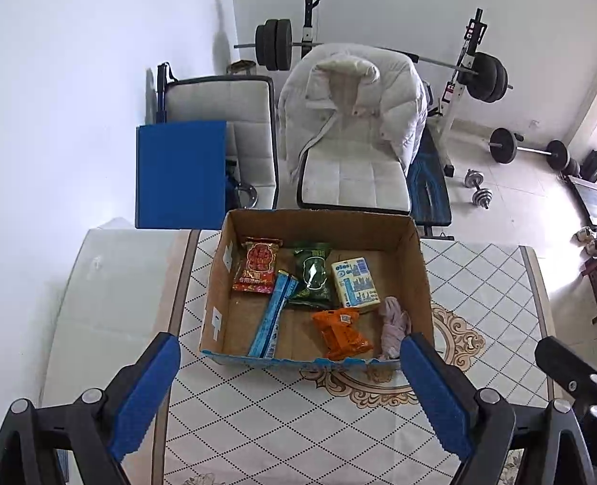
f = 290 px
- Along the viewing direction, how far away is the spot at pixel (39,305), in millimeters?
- About 434 mm
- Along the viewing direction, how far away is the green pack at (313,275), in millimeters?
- About 498 mm
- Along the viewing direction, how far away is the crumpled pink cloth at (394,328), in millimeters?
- About 440 mm
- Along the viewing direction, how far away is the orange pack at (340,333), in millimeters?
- About 429 mm
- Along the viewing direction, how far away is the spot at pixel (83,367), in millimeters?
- About 428 mm
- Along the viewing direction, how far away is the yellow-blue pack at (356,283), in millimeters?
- About 479 mm
